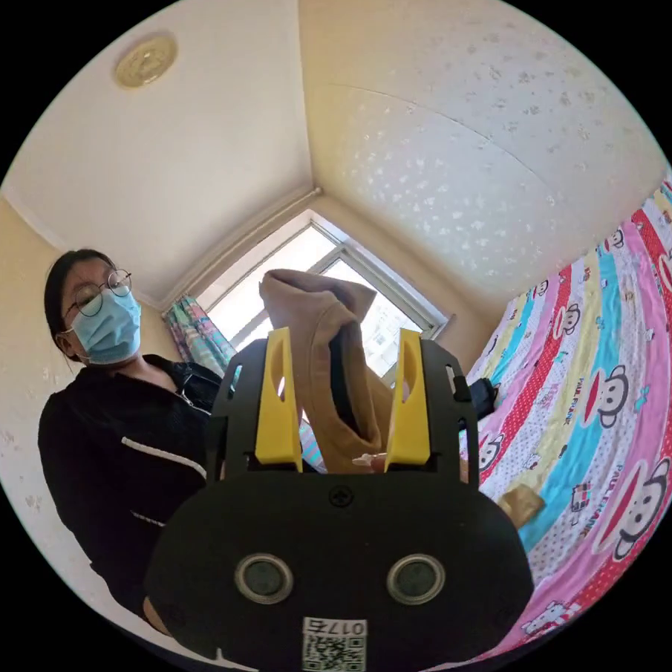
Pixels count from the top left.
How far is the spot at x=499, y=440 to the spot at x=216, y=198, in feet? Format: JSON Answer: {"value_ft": 8.3}
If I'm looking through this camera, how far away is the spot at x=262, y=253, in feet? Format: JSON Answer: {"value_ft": 6.9}
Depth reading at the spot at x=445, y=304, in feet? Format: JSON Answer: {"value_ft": 5.6}
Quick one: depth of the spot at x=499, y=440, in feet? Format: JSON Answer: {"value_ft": 1.8}
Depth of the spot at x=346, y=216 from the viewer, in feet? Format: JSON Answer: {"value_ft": 6.6}
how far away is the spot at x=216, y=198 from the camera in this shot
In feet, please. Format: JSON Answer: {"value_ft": 4.8}
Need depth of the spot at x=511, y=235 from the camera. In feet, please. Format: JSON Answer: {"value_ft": 3.1}
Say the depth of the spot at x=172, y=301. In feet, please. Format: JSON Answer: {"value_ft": 5.5}
